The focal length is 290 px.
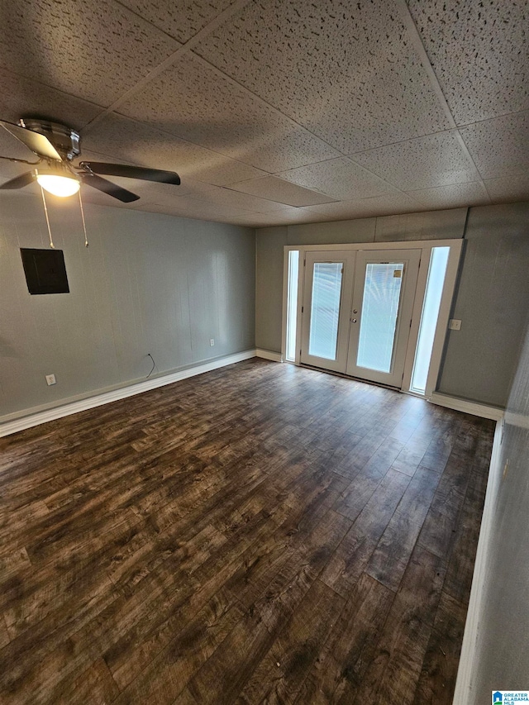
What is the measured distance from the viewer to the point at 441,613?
1.47 meters

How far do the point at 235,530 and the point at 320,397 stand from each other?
2.25m

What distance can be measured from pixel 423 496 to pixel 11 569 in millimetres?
2755

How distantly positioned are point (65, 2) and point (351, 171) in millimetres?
1807

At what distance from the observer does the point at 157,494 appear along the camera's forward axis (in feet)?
7.25

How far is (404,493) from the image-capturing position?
225cm

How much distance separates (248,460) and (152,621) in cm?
130

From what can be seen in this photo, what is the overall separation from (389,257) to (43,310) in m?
4.21

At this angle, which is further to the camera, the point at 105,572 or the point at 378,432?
the point at 378,432

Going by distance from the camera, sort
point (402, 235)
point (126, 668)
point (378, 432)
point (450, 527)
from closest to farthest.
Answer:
point (126, 668), point (450, 527), point (378, 432), point (402, 235)

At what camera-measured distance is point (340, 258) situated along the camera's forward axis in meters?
4.28

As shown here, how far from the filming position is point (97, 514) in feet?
6.66

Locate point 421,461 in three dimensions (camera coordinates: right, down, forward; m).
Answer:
(1.44, 1.00, 2.62)

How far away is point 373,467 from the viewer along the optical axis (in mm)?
2547

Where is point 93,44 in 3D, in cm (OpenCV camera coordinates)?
(-54, -98, 91)

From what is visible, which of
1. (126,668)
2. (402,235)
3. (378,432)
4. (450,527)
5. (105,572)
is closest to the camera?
(126,668)

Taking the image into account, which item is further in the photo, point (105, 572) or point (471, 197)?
point (471, 197)

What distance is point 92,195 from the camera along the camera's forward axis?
2889mm

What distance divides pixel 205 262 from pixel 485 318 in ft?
12.5

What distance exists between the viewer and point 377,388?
4188mm

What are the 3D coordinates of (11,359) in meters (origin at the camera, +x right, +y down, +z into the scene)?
(-2.62, 0.08, 2.96)

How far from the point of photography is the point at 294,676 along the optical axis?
1.23 meters
